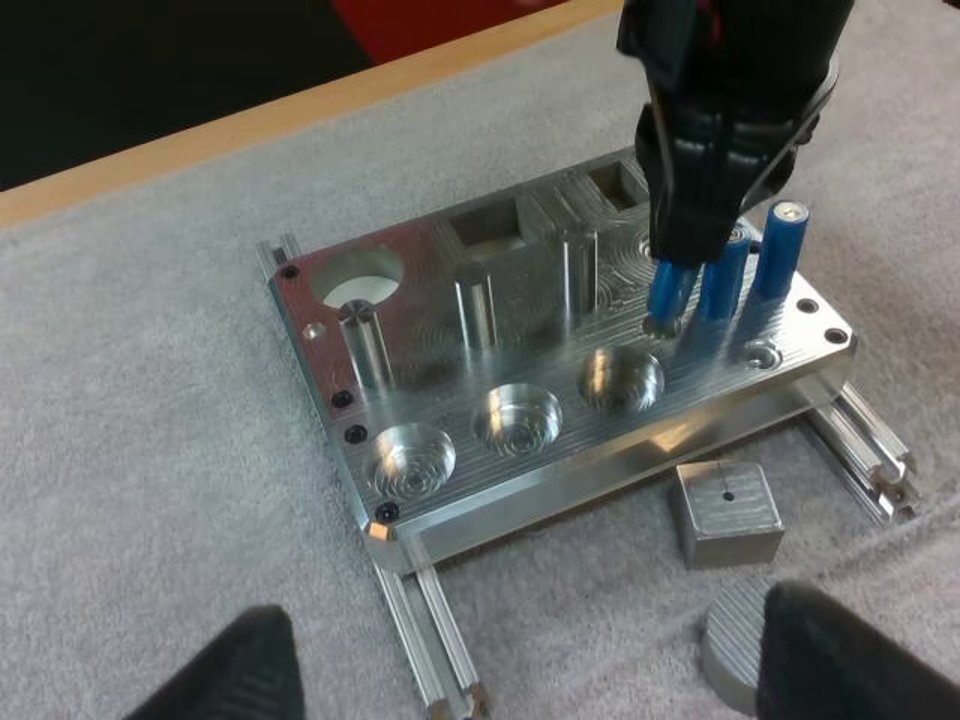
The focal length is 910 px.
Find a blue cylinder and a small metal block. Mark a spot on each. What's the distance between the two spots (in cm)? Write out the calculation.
Blue cylinder: at (788, 216), depth ≈ 41.4 cm
Small metal block: at (725, 509), depth ≈ 40.7 cm
Difference across the image ≈ 13.4 cm
Depth difference = 41.4 - 40.7 = 0.7 cm
Distance = √(difference across the image² + depth difference²) = √(13.4² + 0.7²) = 13.4 cm
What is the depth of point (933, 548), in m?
0.419
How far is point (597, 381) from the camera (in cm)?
42.4
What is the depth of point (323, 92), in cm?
69.6
